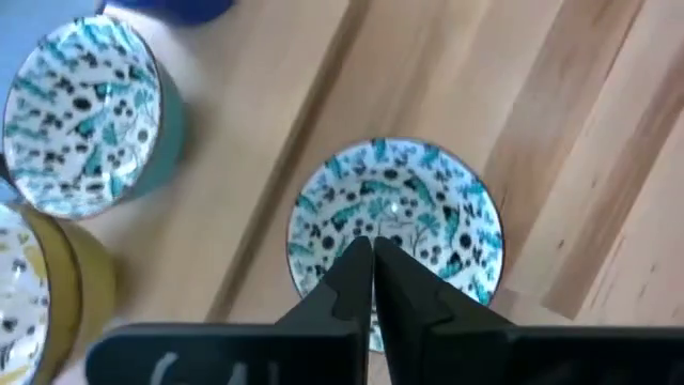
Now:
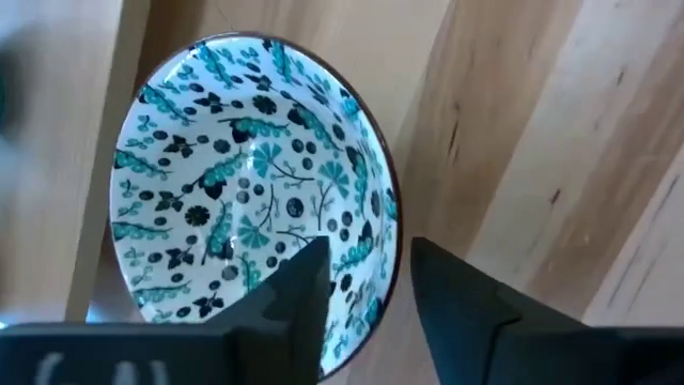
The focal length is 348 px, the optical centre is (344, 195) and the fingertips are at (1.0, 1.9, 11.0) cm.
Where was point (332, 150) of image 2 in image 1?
[430, 206]
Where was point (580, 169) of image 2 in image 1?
[573, 230]
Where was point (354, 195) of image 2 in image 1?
[443, 235]
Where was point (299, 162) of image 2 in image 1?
[403, 211]
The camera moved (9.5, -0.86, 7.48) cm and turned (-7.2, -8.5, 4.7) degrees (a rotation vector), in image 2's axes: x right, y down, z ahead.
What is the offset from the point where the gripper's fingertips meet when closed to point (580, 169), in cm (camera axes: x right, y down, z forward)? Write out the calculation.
In image 1: (573, 230)
Lens distortion: small
With the camera's turn undone = (573, 230) rotated by (7.2, 8.5, -4.7) degrees = (656, 164)
Parallax in x = 656 - 580 = 76 px
Pixels from centre = 656 - 344 = 312 px
Depth = (focal length * move right - pixels from centre * move ahead) / parallax = (348 * 9.5 - 312 * 7.48) / 76 = (3306 - 2333.76) / 76 = 972.24 / 76 = 12.8 cm
Right of the camera ≈ 8.8 cm
Down from the camera ≈ -1.0 cm
Offset = (right, down, depth) - fingertips = (8.8, -1.0, 12.8) - (1.0, 1.9, 11.0) = (7.8, -2.9, 1.8) cm
Would closing now pinch that exact spot? no
